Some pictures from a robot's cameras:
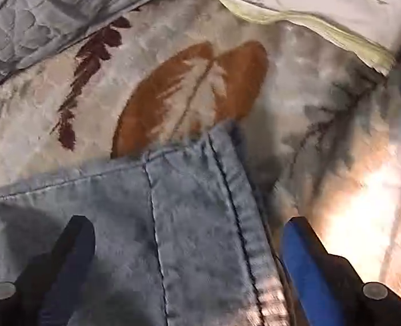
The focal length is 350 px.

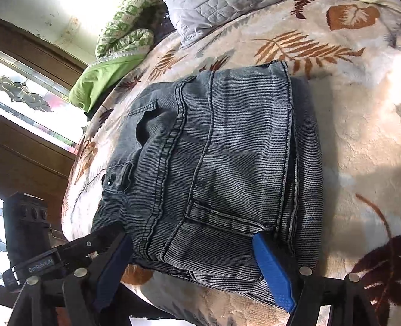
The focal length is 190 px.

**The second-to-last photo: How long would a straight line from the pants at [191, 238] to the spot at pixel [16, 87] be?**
Approx. 280 mm

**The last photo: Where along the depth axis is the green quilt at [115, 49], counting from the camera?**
Approx. 542 mm

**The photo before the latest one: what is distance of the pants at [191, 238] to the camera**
Approx. 196 mm

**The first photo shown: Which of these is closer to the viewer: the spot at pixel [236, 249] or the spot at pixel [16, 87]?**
The spot at pixel [236, 249]

